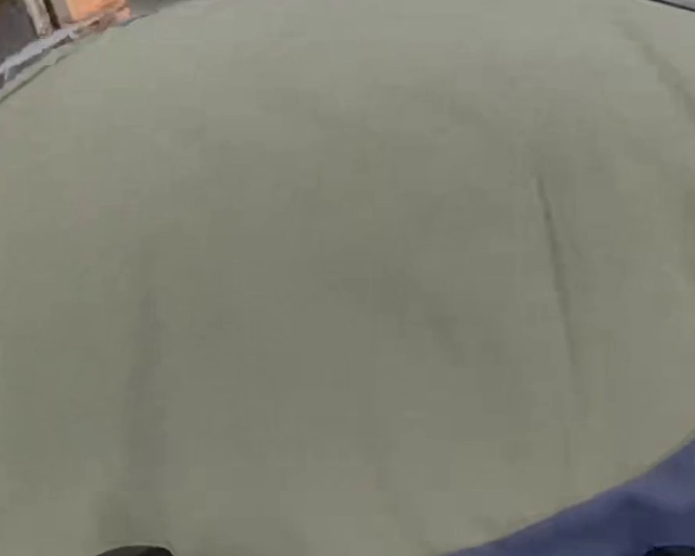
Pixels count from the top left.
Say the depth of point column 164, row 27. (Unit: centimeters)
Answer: about 53.8 cm
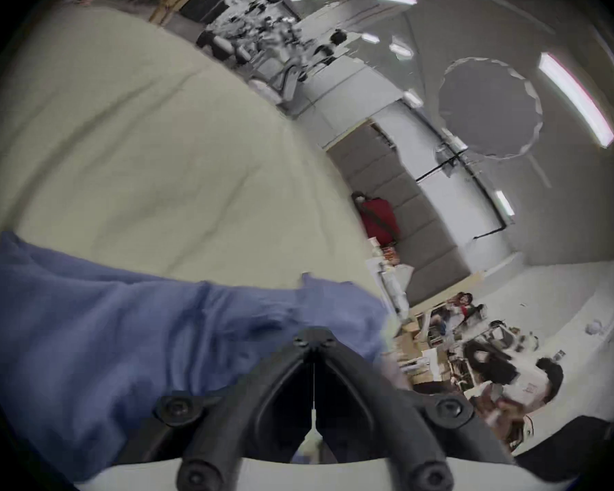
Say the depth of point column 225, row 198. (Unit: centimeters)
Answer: about 21.8 cm
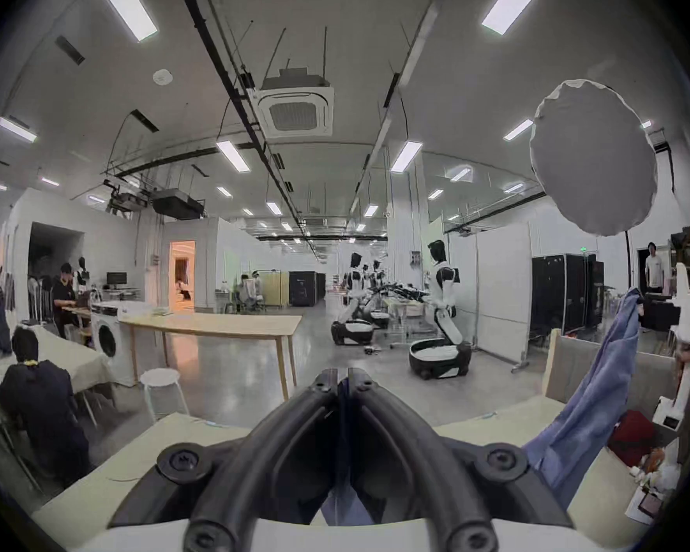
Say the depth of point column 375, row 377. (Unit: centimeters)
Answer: about 236.8 cm
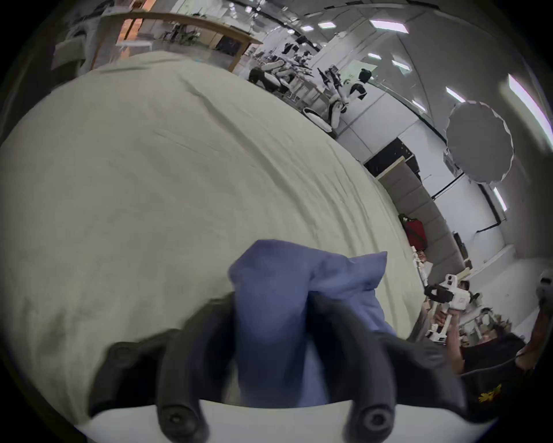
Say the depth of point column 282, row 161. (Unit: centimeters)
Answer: about 32.3 cm
